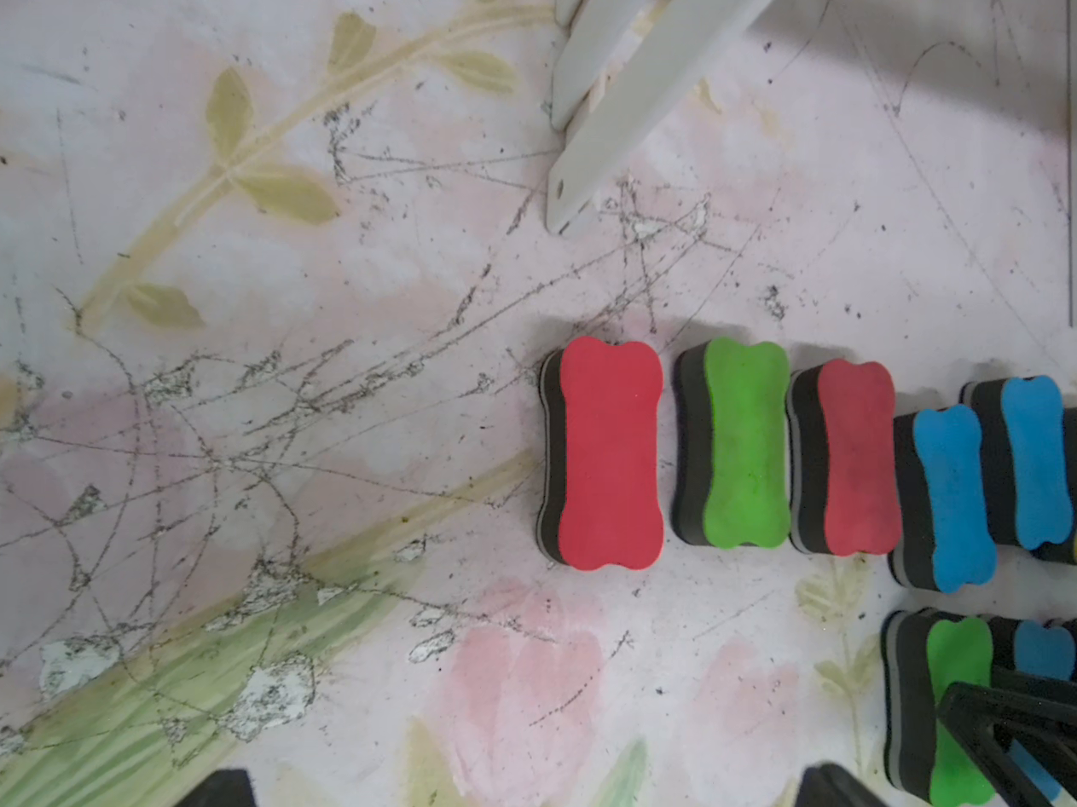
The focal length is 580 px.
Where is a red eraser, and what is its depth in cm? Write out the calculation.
Position in the image: (613, 380)
Edge pixels: (611, 346), (611, 562)
Apparent size = 562 - 346 = 216 px
Actual size: about 6.7 cm
Distance = focal length * actual size / apparent size = 580 * 6.7 / 216 = 18.0 cm
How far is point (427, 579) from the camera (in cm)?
19.0
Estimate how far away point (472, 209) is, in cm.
19.8
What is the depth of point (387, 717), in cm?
18.4
